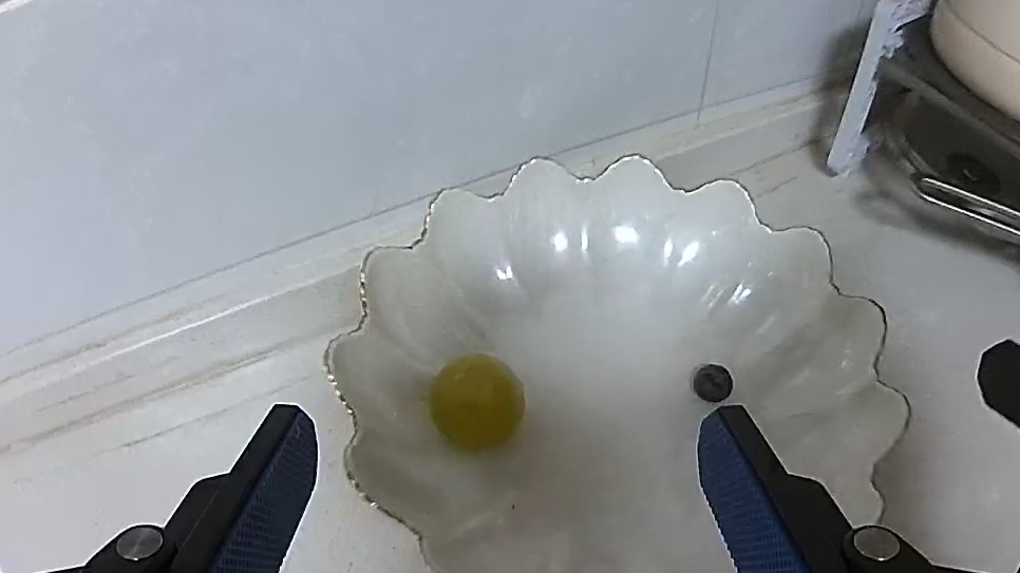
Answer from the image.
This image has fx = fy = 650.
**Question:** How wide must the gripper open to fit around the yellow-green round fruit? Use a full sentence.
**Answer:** The estimated width of the yellow-green round fruit is 4.7 centimeters.

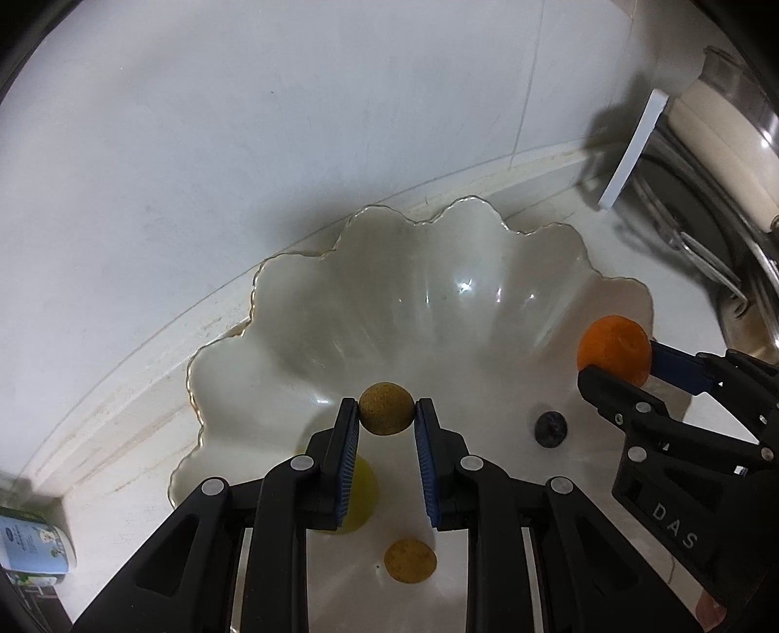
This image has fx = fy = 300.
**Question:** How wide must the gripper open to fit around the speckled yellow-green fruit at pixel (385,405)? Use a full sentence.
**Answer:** The estimated width of the speckled yellow-green fruit at pixel (385,405) is 2.2 centimeters.

